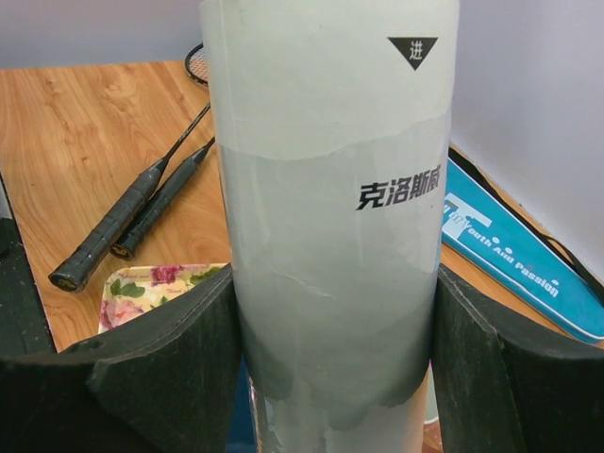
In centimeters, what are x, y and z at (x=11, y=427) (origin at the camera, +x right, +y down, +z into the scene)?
(-3.3, 2.3, 4.9)

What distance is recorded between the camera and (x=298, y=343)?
0.101 m

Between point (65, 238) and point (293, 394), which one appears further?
point (65, 238)

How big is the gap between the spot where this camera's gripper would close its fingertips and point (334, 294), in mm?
56

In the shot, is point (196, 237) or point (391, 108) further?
point (196, 237)

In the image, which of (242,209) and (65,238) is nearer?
(242,209)

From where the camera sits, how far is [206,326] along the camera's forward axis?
0.338 feet

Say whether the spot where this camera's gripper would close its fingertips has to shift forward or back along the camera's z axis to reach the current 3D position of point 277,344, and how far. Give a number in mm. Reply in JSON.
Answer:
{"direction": "back", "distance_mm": 45}

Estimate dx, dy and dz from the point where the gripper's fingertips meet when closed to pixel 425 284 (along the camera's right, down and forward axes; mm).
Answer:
(26, -2, -46)

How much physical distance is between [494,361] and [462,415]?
0.092 feet

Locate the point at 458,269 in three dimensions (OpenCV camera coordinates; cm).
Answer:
(22.4, 6.2, 56.3)

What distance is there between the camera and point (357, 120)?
77mm

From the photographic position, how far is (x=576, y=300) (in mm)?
548

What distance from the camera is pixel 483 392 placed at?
8.1 cm

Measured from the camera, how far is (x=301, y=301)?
0.095 metres

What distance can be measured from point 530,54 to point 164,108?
603 millimetres

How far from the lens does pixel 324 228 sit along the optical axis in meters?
0.087

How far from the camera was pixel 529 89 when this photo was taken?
2.146 ft

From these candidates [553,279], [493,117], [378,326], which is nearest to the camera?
[378,326]

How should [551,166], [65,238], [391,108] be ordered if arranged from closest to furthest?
[391,108] < [65,238] < [551,166]

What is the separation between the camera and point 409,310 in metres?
0.102

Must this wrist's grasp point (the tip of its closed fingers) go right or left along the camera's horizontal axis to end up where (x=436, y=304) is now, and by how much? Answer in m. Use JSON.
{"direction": "right", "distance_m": 0.033}

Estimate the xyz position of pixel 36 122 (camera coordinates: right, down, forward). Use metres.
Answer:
(-0.353, -0.139, 0.565)

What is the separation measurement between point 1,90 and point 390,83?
69.2cm

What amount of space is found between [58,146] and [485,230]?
0.613 m

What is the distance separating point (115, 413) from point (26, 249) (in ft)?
1.511
